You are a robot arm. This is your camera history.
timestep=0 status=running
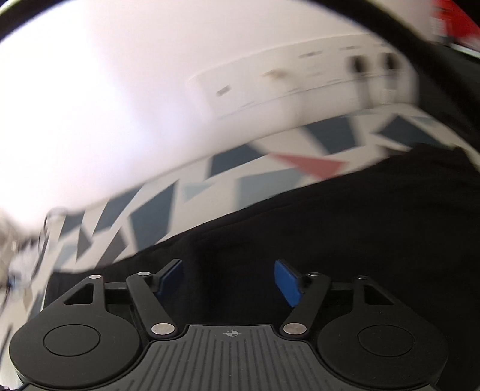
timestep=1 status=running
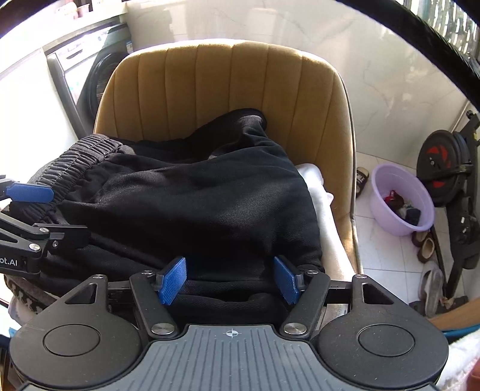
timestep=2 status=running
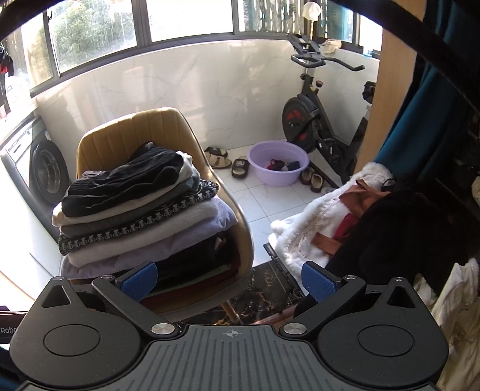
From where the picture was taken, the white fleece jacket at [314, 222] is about 61 centimetres away.
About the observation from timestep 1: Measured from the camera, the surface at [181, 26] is 94 centimetres away.
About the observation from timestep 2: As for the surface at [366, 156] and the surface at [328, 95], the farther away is the surface at [328, 95].
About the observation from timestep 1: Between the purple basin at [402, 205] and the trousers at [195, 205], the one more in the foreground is the trousers.
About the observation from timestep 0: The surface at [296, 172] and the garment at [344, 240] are 15 centimetres apart.
